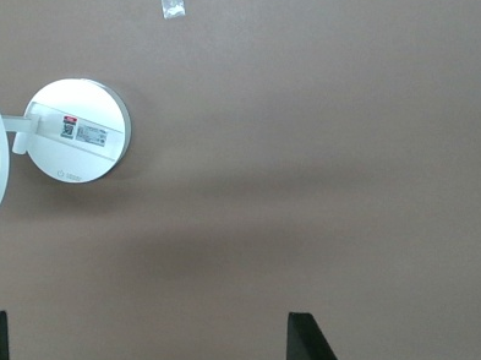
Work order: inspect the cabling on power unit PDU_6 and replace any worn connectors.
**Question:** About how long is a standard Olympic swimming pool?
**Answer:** An Olympic swimming pool is 50 metres long.

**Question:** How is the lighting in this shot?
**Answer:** The lighting is dim and soft, with blurry shadows falling across the surface.

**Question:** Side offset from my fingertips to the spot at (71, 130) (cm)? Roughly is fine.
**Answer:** 11 centimeters to the left

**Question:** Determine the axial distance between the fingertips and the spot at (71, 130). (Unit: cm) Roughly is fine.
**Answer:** approximately 37 centimeters

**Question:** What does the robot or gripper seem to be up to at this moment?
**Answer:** It seems to be hovering over a mostly bare brownish surface, but no clear task can be made out.

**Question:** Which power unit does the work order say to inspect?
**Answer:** PDU_6

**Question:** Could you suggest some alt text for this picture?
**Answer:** A round white object with a printed label lies near the left edge of a plain brownish surface.

